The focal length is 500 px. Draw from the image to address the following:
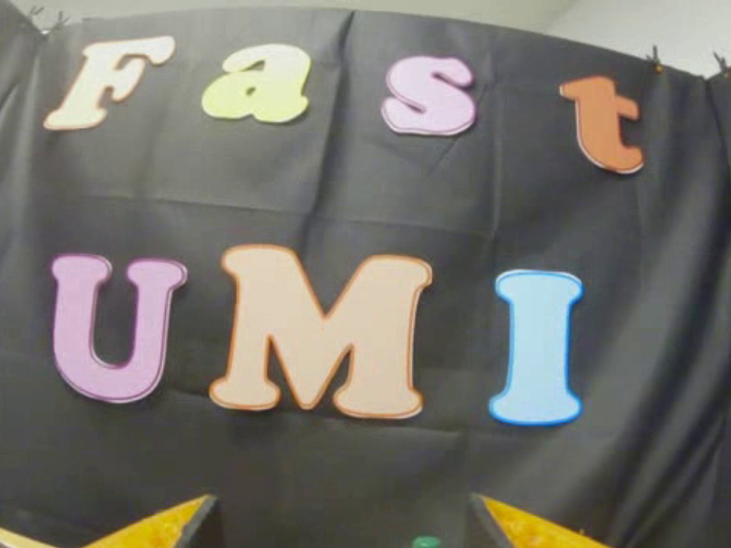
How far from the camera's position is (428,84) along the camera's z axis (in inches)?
40.34

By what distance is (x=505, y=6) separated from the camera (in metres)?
2.193

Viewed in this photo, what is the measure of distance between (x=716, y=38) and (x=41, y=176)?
1.917 metres

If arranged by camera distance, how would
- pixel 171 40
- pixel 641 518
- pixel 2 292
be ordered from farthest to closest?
pixel 171 40
pixel 2 292
pixel 641 518

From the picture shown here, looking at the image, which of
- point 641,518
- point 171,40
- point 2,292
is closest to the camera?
point 641,518

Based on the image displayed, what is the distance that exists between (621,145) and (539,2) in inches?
69.44

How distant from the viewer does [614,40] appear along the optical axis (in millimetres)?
1704

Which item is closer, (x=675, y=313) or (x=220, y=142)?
(x=675, y=313)

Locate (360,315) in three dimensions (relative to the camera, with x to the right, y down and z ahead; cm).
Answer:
(-0.8, 8.3, 88.2)

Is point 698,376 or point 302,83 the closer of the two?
point 698,376

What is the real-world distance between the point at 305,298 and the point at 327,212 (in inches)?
7.57

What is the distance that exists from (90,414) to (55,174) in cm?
61.8

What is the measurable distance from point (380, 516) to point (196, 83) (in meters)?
1.112

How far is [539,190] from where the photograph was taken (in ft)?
3.131

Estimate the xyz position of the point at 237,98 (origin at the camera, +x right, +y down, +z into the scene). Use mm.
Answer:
(-278, -447, 1017)

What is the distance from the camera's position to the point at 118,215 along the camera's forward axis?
944 mm

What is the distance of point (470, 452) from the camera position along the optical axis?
32.54 inches

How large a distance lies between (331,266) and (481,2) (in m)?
2.140

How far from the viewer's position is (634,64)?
1.065m

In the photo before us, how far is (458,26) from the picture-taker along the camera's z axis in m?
1.079

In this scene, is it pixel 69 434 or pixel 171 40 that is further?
pixel 171 40

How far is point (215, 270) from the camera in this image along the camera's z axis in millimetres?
911

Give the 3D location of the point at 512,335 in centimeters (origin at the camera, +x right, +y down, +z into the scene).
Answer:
(26.8, 12.5, 88.2)
